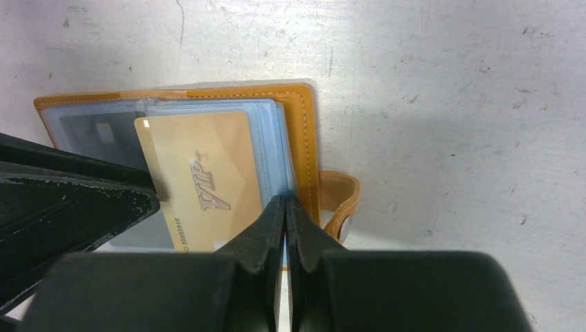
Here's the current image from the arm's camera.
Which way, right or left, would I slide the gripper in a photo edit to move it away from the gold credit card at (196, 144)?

Right

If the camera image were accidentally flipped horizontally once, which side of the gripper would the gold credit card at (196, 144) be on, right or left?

Right

